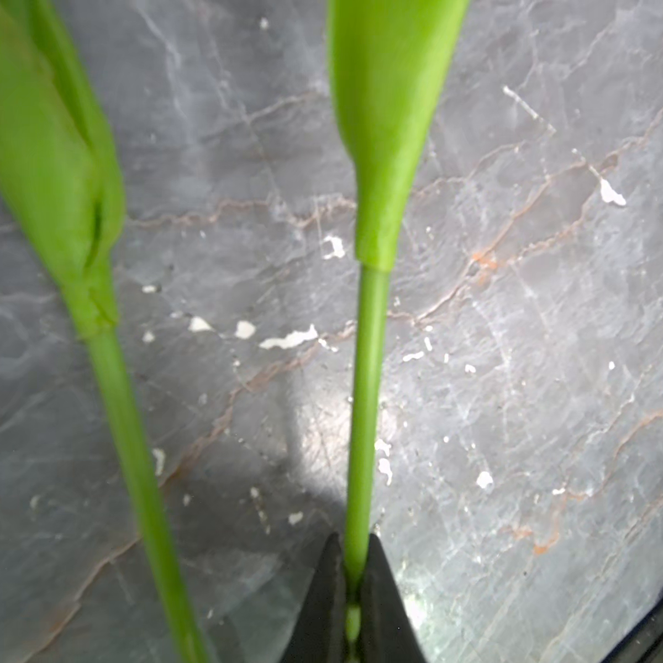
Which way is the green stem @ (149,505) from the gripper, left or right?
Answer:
left
